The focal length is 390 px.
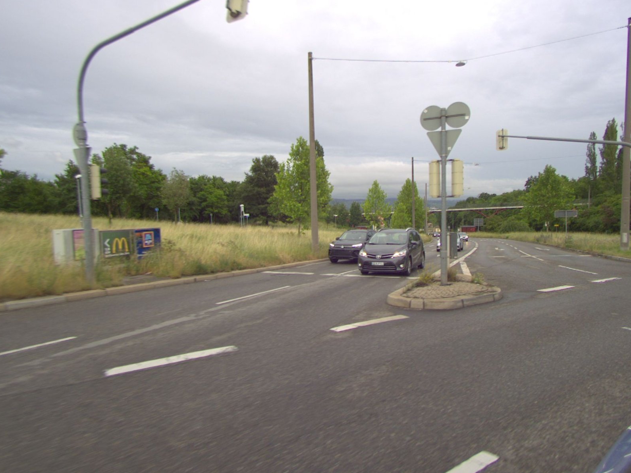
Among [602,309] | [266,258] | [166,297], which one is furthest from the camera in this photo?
[266,258]

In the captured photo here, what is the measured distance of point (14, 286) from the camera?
847cm

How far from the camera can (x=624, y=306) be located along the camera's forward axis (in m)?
7.51

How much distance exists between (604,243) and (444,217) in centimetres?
1976

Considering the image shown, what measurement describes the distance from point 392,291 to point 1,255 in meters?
9.90

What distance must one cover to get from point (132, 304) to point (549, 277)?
37.8 feet

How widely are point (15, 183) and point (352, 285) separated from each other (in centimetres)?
6168

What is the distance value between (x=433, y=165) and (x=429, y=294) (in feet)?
11.0

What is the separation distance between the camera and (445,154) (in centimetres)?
948

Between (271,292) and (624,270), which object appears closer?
(271,292)

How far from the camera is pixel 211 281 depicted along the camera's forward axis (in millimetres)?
12008

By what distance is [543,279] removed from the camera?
11138mm

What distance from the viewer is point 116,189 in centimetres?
3362

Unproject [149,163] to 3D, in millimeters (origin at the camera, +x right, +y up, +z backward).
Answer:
(-25640, 10833, -61214)

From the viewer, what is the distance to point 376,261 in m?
13.2

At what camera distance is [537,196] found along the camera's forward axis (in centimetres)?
5761

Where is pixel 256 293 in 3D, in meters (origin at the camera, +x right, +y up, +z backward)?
(-1.42, -1.32, -9.50)

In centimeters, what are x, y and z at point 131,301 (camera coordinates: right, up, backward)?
(-398, -135, -865)

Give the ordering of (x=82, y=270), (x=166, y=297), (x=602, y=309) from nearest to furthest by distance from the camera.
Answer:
(x=602, y=309), (x=166, y=297), (x=82, y=270)

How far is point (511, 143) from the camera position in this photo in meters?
19.0

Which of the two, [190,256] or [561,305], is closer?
[561,305]

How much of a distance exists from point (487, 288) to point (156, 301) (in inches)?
285

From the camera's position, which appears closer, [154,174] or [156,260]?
[156,260]
